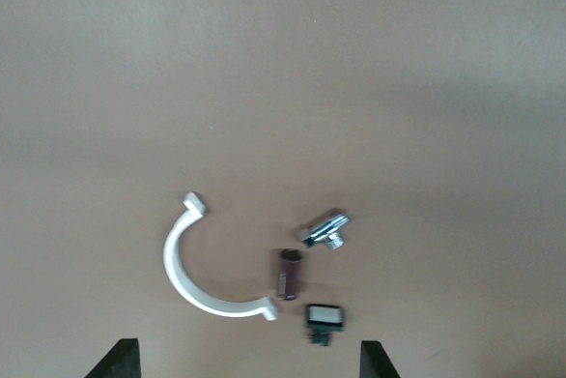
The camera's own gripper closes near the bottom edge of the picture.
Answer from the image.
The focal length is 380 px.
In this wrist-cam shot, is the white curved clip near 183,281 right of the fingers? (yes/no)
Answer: no
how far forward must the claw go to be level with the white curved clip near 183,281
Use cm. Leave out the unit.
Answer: 33.2
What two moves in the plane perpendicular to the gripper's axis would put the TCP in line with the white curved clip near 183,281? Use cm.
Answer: left 11.1, down 5.0
